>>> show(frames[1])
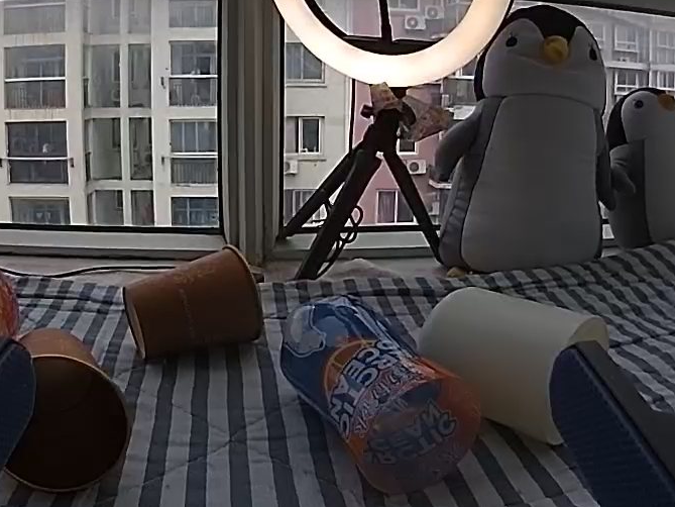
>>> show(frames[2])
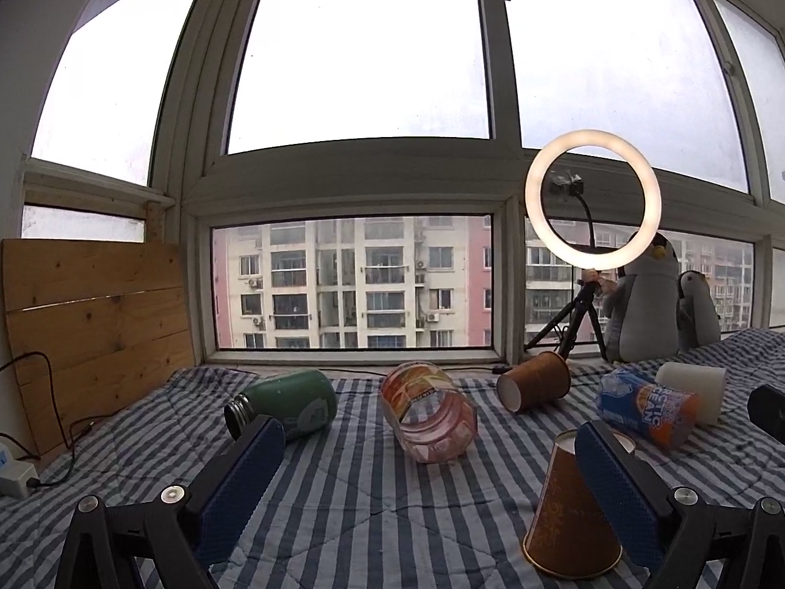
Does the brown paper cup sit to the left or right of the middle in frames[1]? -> Left.
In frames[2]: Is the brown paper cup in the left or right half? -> Right.
